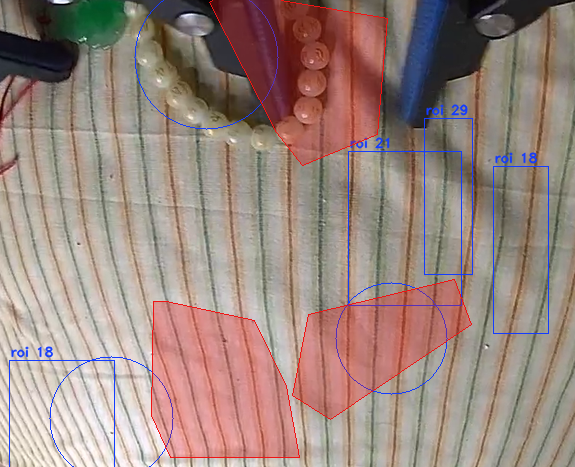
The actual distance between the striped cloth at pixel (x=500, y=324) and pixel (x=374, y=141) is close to 7.4 centimeters.
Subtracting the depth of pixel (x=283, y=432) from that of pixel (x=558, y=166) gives -6.4 centimeters.
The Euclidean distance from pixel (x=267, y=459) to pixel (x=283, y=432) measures 2.1 centimeters.
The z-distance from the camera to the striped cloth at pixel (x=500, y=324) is 13.8 centimeters.
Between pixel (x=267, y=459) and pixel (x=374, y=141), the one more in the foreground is pixel (x=374, y=141).
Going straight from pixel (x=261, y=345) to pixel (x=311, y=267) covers 3.9 centimeters.
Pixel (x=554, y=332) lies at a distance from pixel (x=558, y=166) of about 5.9 centimeters.
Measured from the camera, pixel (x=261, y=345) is 16.2 centimeters away.
